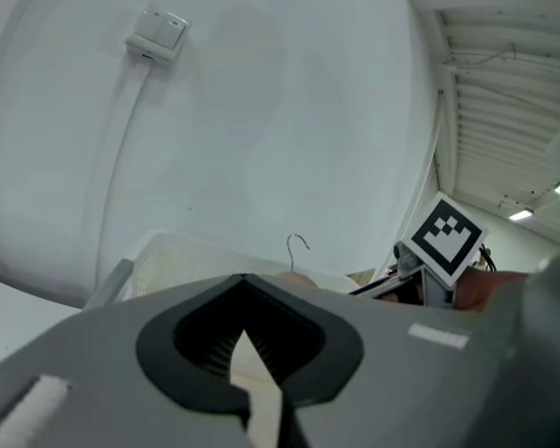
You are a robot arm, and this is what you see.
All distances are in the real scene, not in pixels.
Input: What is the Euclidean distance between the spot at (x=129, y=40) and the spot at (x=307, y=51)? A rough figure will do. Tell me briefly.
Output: Approximately 41 centimetres.
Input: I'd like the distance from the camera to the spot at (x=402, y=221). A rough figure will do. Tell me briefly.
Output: 151 centimetres or so.
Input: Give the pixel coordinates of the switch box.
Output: (x=158, y=32)
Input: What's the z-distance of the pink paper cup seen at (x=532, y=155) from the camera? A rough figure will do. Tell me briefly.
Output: I can't spot any pink paper cup.
